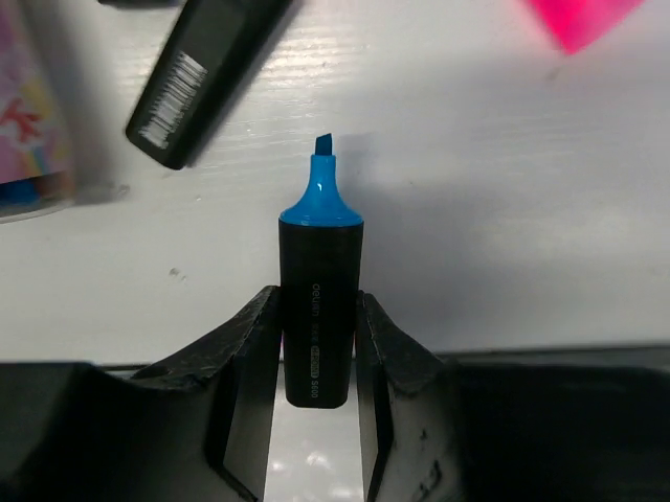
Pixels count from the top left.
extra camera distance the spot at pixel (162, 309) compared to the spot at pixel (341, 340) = 3.3 in
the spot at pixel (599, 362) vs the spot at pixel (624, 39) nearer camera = the spot at pixel (624, 39)
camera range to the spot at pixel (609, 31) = 5.2 in
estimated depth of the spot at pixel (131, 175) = 6.3 in
